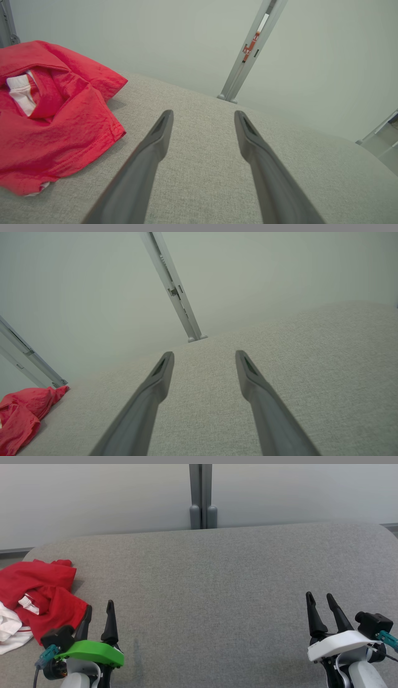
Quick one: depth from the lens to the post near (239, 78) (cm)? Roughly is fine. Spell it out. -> Seventy-two centimetres
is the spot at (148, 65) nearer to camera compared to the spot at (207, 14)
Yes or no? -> No
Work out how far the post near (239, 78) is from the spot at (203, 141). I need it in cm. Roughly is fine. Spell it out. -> Fifty-two centimetres
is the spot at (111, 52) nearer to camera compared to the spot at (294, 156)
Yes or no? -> No
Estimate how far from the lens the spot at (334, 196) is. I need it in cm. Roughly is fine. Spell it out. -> Twenty-seven centimetres
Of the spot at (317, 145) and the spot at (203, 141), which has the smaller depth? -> The spot at (203, 141)
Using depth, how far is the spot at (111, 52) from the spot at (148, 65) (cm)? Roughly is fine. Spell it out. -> Seventeen centimetres
